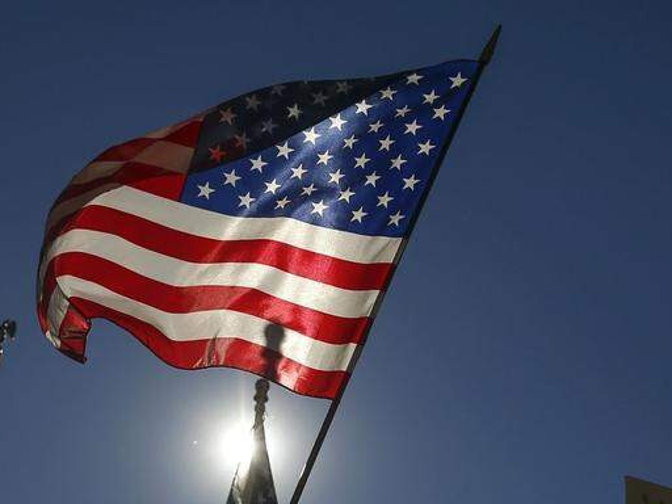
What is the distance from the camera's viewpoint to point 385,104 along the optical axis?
30.8ft

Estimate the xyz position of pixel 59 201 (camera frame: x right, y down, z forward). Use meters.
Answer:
(-3.01, -0.55, 9.78)

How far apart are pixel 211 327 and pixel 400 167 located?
250 cm

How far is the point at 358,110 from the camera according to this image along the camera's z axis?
9469mm

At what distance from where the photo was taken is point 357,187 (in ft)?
30.2

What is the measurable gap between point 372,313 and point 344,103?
248 cm

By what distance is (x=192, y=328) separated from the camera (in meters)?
9.12

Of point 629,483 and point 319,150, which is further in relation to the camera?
point 319,150

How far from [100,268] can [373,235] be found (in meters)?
2.97

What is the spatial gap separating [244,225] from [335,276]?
122 centimetres

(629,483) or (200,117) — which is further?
(200,117)

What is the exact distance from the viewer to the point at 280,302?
906cm

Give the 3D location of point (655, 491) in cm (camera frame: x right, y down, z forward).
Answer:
(273, 205, 768)

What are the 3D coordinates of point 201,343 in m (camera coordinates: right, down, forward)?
(-1.36, 0.92, 9.05)

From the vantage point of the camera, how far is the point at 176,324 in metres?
9.18

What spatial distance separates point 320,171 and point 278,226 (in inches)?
28.6

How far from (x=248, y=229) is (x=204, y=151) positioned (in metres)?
1.04

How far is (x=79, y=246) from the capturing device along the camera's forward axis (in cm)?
968

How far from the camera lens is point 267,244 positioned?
9366 millimetres

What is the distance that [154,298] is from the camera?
9364mm

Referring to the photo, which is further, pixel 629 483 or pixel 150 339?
pixel 150 339
